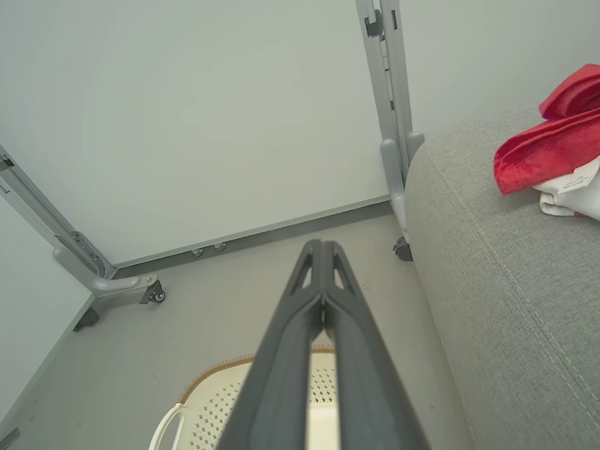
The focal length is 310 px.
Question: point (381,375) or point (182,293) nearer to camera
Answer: point (381,375)

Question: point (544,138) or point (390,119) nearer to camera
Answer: point (544,138)

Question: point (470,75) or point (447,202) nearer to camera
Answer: point (447,202)

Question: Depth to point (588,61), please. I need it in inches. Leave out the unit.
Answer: 24.9

